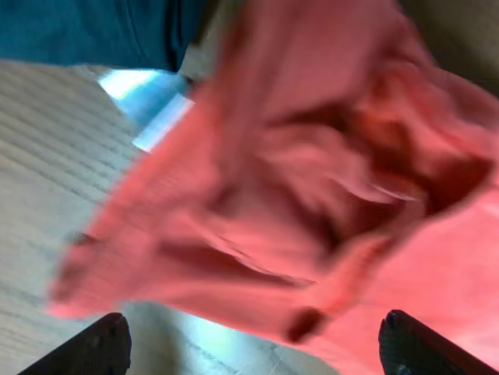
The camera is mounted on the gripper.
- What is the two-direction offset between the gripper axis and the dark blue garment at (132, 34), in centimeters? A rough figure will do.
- left by 4 centimeters / up by 7 centimeters
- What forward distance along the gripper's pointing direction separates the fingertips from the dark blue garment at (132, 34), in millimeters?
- approx. 66 millimeters
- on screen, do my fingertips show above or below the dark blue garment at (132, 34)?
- below
